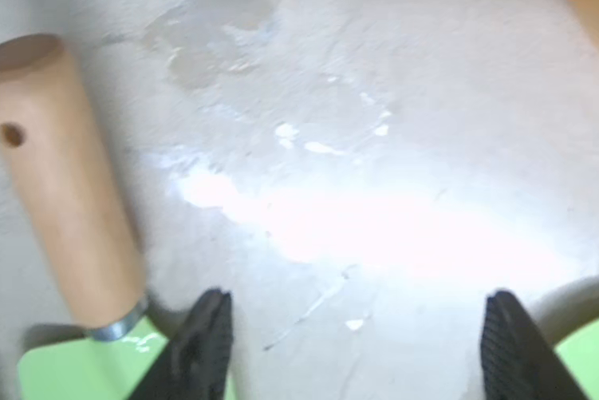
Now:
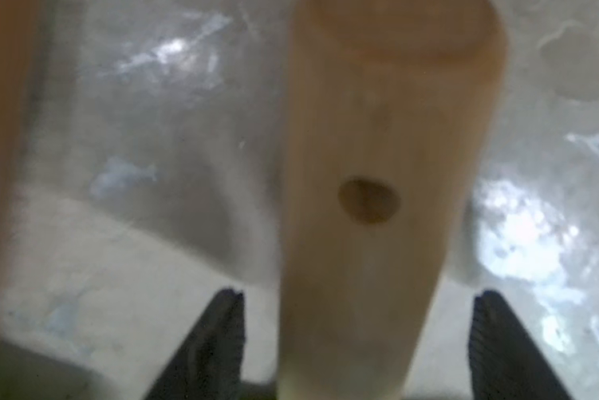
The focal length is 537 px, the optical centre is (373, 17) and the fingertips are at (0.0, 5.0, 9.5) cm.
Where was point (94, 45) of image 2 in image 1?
out of view
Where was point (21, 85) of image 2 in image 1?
out of view
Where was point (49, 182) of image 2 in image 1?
out of view
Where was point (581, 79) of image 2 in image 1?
[196, 76]
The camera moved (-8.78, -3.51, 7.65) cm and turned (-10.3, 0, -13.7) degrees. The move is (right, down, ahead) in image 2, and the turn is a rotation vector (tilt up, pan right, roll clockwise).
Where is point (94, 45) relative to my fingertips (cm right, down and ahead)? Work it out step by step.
Match in image 1: out of view, so can't triangulate
Depth: about 8.8 cm
Right of the camera = (x - centre x) * depth / focal length = (94 - 373) * 8.8 / 537 = -4.6 cm
Down from the camera = (y - centre y) * depth / focal length = (45 - 17) * 8.8 / 537 = 0.5 cm
From the fingertips = (right, down, depth) - fingertips = (-4.6, 0.5, 8.8) - (0.0, 5.0, 9.5) = (-4.6, -4.5, -0.7) cm
Between the fingers? no
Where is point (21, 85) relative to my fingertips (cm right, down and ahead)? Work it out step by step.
Match in image 1: out of view, so can't triangulate
Depth: about 7.7 cm
Right of the camera = (x - centre x) * depth / focal length = (21 - 373) * 7.7 / 537 = -5.0 cm
Down from the camera = (y - centre y) * depth / focal length = (85 - 17) * 7.7 / 537 = 1.0 cm
From the fingertips = (right, down, depth) - fingertips = (-5.0, 1.0, 7.7) - (0.0, 5.0, 9.5) = (-5.0, -4.0, -1.8) cm
Between the fingers? no
